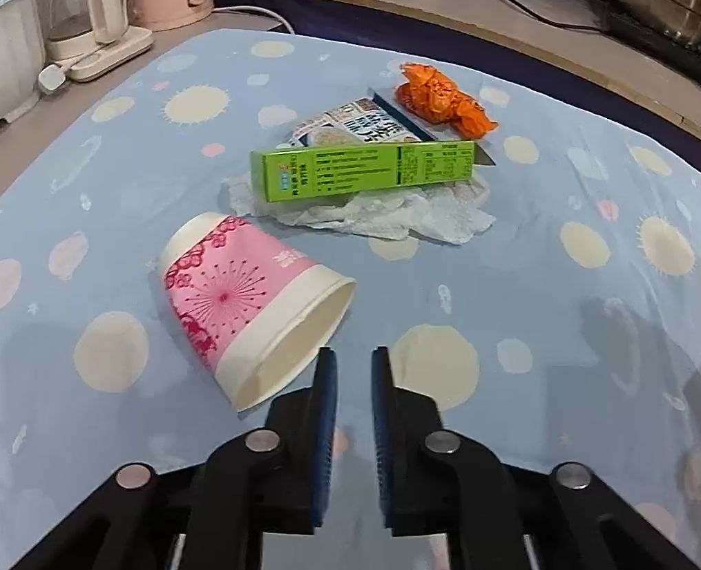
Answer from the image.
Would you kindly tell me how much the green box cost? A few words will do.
Can't tell from the photo

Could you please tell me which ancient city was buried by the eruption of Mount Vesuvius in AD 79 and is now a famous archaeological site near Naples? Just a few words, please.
The Roman city of Pompeii

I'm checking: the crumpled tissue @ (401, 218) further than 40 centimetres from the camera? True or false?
False

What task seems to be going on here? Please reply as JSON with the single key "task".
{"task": "picking up or clearing items from a table with a gripper"}

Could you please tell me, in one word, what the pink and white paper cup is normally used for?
Drinking

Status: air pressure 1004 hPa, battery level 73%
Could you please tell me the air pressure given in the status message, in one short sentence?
The air pressure is 1004 hPa.

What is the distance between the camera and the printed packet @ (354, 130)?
32.0 centimetres

